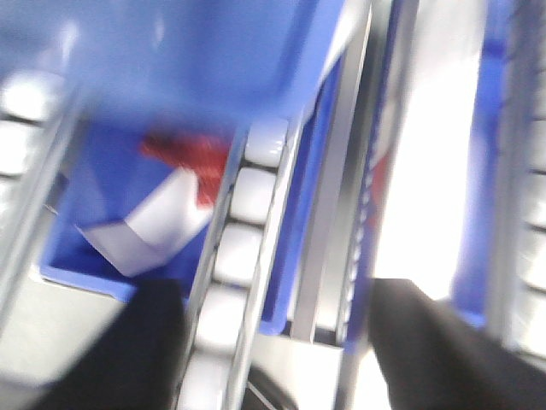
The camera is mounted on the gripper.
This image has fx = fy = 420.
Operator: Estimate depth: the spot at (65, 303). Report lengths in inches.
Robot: 37.9
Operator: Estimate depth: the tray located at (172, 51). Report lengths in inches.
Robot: 7.8
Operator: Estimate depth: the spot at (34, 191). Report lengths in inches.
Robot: 11.3
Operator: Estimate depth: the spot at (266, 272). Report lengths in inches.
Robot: 9.6
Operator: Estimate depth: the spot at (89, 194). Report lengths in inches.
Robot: 25.1
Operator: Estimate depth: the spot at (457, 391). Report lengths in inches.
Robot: 3.0
